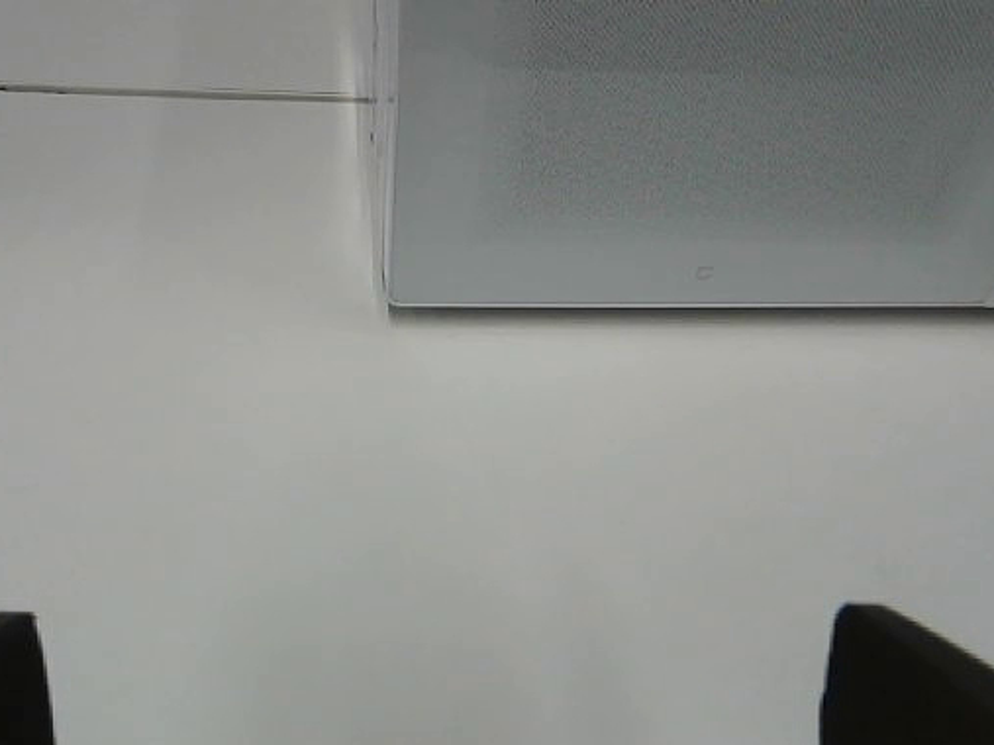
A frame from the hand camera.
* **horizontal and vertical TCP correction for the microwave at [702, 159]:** Right: 0.124 metres and up: 0.029 metres
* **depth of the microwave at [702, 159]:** 0.446 metres
